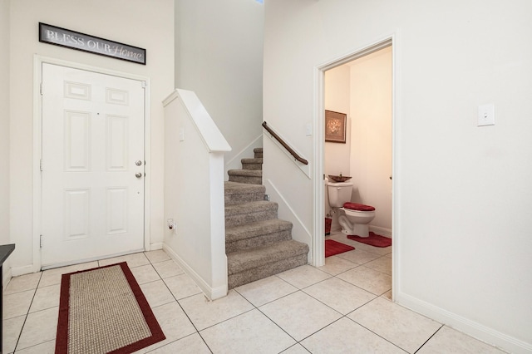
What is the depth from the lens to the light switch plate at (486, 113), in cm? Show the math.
Opposite edges: (486, 104), (486, 126)
True size across the line of sight: about 12.5 cm
Apparent size = 126 - 104 = 22 px
Focal length: about 250 px
Distance = focal length * true size / apparent size = 250 * 12.5 / 22 = 142.0 cm
